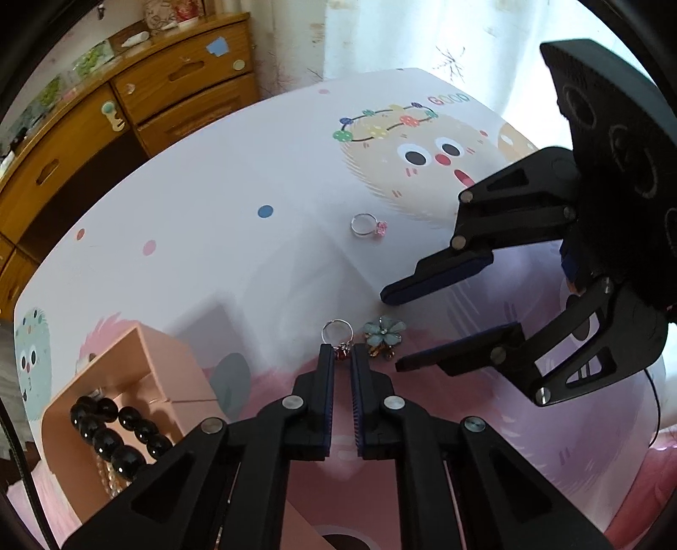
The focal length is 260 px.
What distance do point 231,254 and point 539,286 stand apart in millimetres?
216

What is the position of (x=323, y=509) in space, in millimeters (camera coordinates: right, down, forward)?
(-7, 116, 99)

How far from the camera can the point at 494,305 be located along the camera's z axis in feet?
0.475

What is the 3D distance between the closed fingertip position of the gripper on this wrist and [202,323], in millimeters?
77

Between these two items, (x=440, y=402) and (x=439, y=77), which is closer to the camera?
(x=440, y=402)

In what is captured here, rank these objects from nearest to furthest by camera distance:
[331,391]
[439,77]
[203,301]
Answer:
1. [331,391]
2. [203,301]
3. [439,77]

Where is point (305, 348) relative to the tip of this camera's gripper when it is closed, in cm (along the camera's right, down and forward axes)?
(-1.6, -0.3, 0.1)

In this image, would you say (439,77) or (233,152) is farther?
(439,77)

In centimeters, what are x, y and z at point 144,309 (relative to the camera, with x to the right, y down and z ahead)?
(-12.3, 1.4, 13.3)

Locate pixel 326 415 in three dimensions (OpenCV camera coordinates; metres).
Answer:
(-0.004, 0.041, 0.076)

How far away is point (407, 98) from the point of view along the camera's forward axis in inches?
9.06

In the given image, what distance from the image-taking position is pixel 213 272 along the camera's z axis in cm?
14.4

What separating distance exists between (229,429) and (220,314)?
0.264ft

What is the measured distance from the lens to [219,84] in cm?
44.6

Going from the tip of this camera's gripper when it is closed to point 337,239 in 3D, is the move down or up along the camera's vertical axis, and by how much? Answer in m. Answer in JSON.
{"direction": "up", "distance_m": 0.063}

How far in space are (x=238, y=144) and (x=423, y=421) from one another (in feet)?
0.754

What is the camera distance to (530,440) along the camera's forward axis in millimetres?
112

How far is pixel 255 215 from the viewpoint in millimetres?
160

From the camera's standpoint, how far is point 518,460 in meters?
0.045

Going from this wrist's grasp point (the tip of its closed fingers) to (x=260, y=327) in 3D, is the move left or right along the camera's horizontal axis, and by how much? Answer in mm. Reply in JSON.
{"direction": "left", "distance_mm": 41}

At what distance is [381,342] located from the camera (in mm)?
132

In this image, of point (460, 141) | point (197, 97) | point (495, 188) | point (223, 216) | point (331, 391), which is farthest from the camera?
point (197, 97)

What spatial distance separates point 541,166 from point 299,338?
158 millimetres

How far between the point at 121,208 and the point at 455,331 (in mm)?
274

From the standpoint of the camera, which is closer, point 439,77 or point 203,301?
point 203,301

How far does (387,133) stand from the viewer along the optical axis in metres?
0.199
